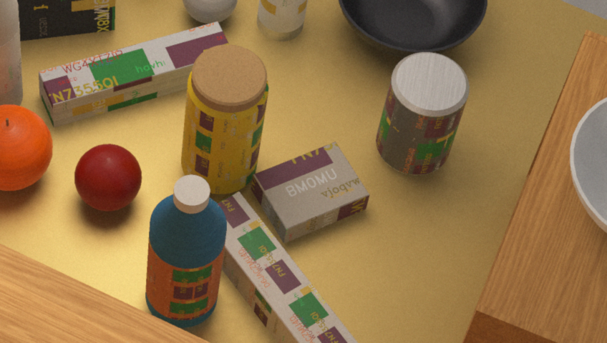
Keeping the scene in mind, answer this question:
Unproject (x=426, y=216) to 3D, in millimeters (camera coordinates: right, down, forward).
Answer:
(119, 43, 1626)

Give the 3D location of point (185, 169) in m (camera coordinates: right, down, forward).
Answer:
(-0.113, -0.002, 1.608)

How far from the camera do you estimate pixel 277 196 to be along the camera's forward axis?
1.59 metres

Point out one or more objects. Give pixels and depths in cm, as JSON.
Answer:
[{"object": "box", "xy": [124, 75], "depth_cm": 162.9}, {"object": "ball", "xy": [108, 177], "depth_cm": 154.3}]

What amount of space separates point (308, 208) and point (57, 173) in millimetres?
242

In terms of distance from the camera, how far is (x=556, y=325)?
1.31 metres

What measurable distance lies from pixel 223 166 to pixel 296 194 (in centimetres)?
7.7

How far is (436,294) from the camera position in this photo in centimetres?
158.0

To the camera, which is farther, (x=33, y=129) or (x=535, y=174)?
(x=33, y=129)

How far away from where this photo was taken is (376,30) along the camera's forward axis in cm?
173.6

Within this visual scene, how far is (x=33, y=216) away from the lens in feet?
5.18

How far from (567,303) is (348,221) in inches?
13.37

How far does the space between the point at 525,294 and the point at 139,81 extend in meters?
0.49

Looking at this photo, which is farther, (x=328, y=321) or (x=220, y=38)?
(x=220, y=38)

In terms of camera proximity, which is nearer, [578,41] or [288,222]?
[288,222]

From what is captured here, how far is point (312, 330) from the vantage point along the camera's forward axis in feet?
4.91

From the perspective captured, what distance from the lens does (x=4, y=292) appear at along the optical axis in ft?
3.34

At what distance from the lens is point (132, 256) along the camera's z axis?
5.142 ft
